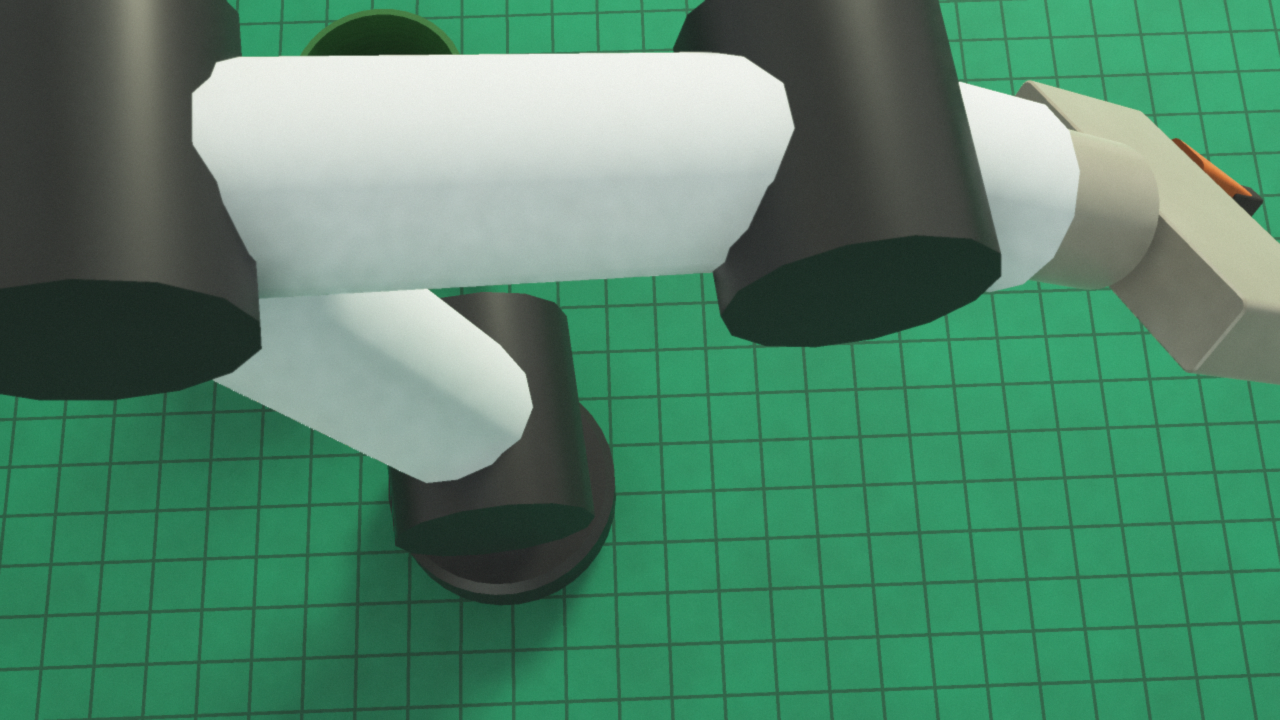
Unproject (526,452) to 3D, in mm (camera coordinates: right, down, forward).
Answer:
(-43, 35, 567)

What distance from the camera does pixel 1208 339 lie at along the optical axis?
18.07 inches

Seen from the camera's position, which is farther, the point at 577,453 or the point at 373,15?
the point at 373,15

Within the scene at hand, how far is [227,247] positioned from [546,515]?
255mm

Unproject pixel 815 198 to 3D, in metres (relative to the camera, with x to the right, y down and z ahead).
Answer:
(0.045, -0.042, 0.387)

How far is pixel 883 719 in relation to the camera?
68.3 centimetres

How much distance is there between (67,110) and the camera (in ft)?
1.094

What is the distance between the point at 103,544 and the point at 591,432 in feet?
0.781

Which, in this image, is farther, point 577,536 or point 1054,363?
point 1054,363

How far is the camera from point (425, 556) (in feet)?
2.207

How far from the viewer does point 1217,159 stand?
2.547 ft

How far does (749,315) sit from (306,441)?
14.41 inches

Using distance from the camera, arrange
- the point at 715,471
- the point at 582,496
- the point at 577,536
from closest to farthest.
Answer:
the point at 582,496 → the point at 577,536 → the point at 715,471

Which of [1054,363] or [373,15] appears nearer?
[373,15]

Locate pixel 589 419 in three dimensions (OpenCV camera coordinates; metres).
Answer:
(-0.023, 0.028, 0.695)

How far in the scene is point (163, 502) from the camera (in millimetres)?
716

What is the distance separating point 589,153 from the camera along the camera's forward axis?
0.378 meters

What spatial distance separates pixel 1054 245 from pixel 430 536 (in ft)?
0.877

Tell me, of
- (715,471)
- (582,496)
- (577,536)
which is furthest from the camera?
(715,471)

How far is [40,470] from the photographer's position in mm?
721

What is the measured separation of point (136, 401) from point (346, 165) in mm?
417

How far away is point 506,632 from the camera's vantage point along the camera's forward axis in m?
0.696

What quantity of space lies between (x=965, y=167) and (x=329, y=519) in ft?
1.345
